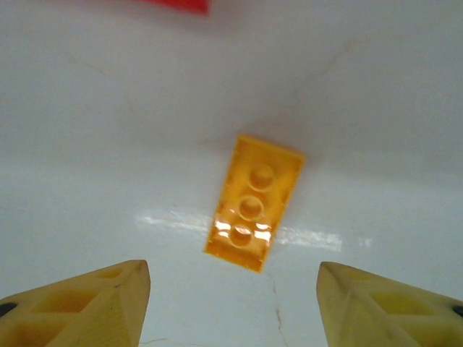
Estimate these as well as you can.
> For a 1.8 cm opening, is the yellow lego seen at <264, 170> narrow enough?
nope
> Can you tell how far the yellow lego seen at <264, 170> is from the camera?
131 mm
